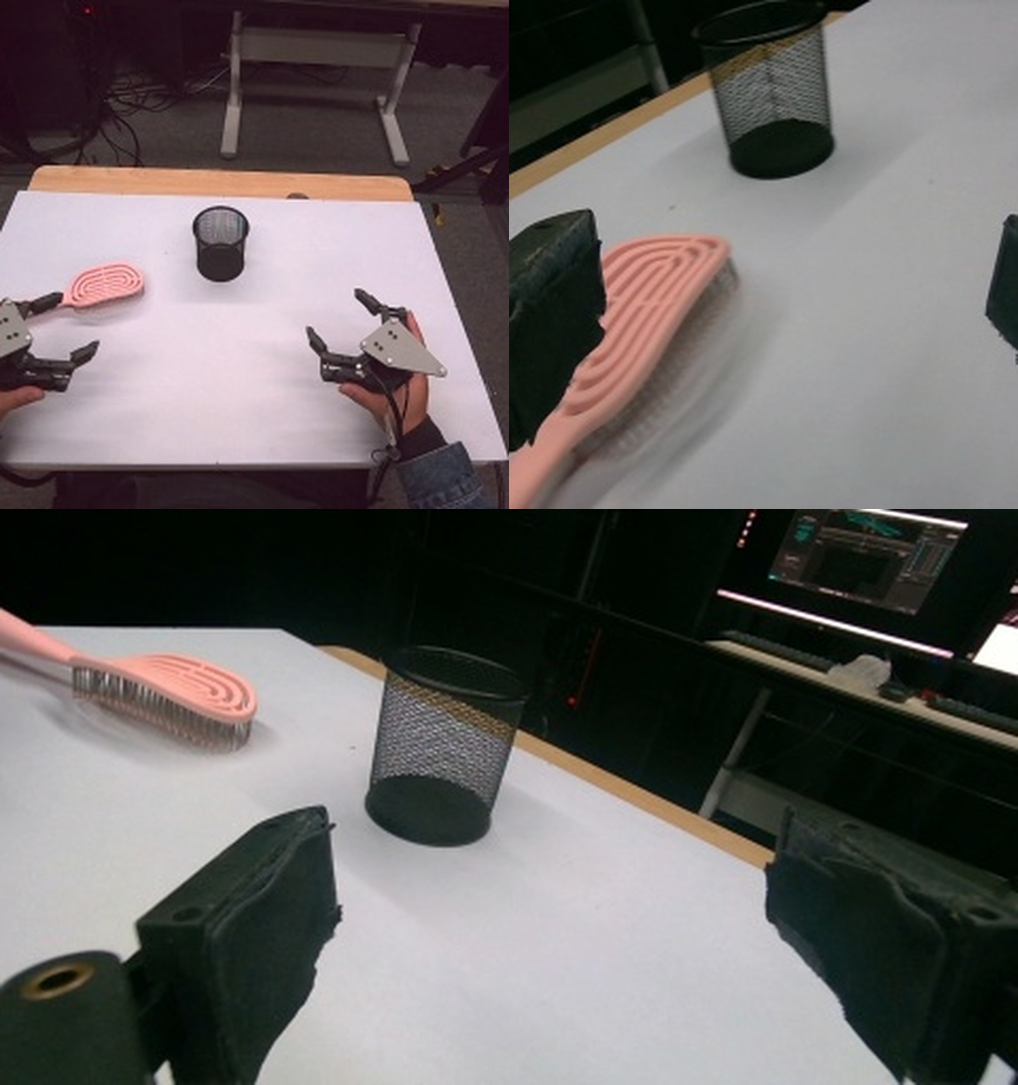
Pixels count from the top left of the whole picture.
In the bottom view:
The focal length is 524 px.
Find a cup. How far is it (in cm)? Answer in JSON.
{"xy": [442, 744], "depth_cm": 28.6}
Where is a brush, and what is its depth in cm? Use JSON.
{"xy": [168, 690], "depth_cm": 32.6}
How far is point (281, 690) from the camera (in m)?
0.470
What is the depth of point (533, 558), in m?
1.476
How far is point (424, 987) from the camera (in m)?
0.218
